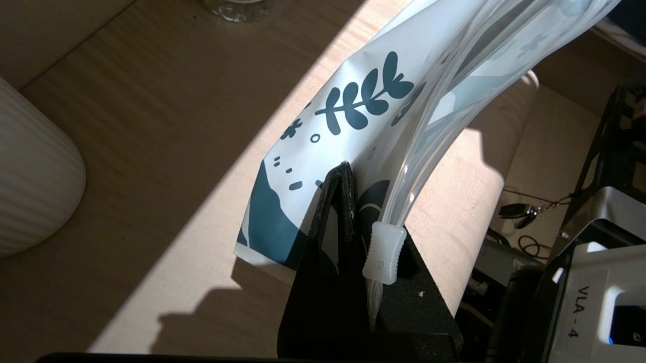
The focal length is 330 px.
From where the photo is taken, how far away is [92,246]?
0.198m

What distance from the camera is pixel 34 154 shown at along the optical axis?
15.9 cm

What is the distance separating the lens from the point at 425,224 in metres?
0.259

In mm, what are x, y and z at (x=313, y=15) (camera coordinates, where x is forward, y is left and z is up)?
(305, 12, 156)

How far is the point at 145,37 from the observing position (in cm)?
25.6

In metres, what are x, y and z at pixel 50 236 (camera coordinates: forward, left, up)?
(0.194, 0.164, -0.031)

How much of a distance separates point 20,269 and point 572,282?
518mm

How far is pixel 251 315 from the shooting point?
20.8 cm

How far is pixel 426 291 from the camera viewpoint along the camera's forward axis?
80 mm

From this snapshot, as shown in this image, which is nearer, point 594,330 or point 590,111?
point 594,330

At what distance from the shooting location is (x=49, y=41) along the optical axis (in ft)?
0.716

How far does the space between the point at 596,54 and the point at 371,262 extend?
5.203ft

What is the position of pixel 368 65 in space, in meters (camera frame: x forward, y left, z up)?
(0.130, -0.017, 0.047)

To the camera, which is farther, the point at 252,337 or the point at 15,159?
the point at 252,337

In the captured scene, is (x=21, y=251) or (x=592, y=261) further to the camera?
(x=592, y=261)

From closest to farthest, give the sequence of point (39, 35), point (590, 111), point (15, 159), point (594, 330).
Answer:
point (15, 159) → point (39, 35) → point (594, 330) → point (590, 111)

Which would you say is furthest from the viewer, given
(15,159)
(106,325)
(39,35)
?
(39,35)

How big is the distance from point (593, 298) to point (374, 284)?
40.6 centimetres

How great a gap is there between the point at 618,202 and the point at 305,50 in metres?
0.443

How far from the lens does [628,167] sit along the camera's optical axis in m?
0.458

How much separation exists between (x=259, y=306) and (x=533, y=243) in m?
1.062

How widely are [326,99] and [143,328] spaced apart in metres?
0.169

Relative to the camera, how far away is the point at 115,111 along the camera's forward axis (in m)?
0.231
